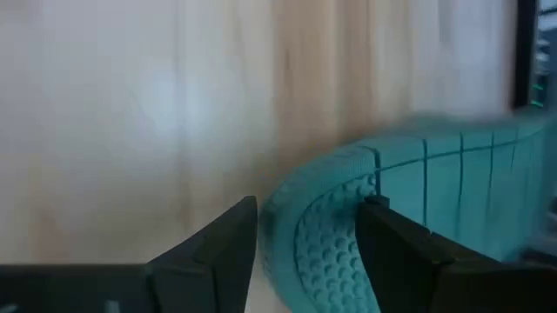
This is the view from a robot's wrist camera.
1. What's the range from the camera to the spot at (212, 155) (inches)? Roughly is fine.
It's 5 in away.
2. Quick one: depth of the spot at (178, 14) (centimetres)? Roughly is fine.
The depth is 11 cm.
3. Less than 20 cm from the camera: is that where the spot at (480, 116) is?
nope
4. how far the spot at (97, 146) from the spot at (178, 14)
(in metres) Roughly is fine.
It comes to 0.06 m.
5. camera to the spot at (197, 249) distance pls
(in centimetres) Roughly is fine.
The depth is 6 cm.
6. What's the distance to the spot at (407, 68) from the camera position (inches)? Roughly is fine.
8 in or so.
